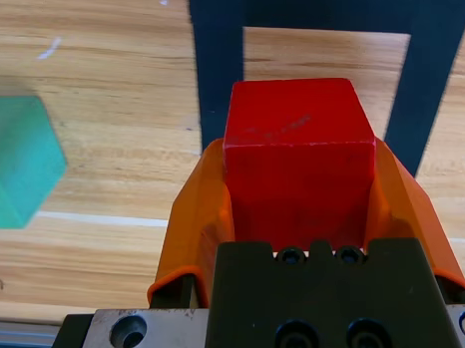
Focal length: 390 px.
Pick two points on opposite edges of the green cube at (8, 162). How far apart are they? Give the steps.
Real span ≈ 5.5 cm
Endpoints: (8, 97), (8, 227)
Span in the image = 227 - 97 = 130 px
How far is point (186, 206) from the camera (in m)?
0.105
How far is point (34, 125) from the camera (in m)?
0.167
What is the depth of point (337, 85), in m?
0.132
